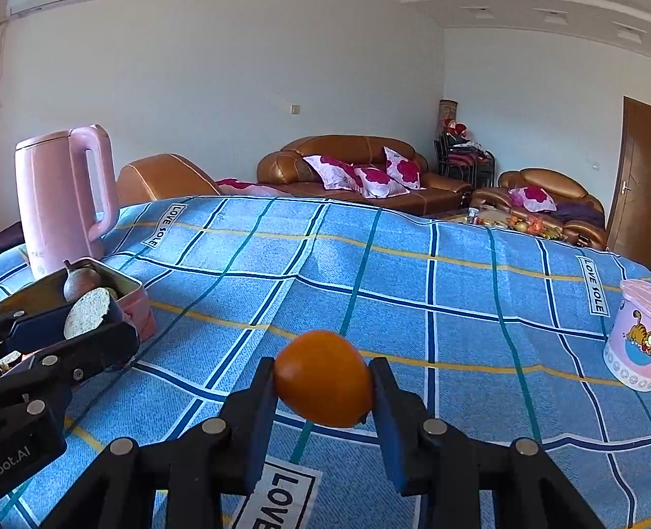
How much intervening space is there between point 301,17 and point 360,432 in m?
3.206

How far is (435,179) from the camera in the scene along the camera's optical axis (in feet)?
10.595

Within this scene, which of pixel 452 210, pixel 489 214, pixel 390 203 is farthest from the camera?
pixel 452 210

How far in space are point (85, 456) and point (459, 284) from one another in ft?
1.236

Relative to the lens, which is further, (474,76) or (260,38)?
(474,76)

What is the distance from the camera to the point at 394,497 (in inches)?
5.20

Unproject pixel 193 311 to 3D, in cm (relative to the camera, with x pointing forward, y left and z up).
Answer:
(28.9, 13.1, -4.5)

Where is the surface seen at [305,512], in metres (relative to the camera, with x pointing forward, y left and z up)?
(0.125, 0.010, -0.127)

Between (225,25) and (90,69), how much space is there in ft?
3.646

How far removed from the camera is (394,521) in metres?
0.118

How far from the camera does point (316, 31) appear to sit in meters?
2.415

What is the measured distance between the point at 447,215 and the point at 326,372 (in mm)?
3004

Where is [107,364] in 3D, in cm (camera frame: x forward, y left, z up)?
(11.1, 9.7, -4.3)

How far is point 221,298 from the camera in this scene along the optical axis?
0.314 meters

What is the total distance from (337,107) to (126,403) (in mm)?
3200

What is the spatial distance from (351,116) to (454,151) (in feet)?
4.694

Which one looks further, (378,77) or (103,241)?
(378,77)

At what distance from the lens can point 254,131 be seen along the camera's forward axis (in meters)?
2.455

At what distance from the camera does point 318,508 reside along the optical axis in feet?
0.418

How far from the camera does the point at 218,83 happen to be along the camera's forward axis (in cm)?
209.3

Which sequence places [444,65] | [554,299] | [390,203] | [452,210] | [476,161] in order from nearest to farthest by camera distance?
[554,299], [390,203], [452,210], [476,161], [444,65]

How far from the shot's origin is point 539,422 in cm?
16.2
